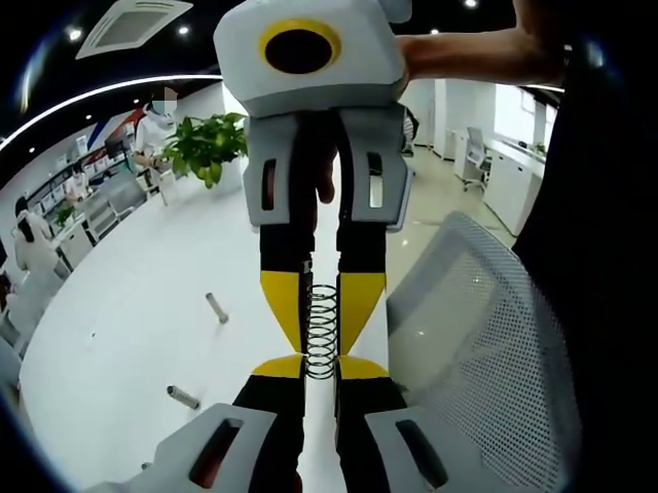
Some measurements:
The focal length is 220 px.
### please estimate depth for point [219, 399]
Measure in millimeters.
Approximately 205 millimeters

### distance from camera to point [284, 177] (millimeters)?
Approximately 99 millimeters

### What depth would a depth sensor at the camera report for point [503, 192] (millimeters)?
Approximately 1669 millimeters

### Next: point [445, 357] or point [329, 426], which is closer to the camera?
Point [329, 426]

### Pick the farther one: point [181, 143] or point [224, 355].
Point [181, 143]

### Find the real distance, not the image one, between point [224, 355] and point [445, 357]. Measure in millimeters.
Approximately 289 millimeters

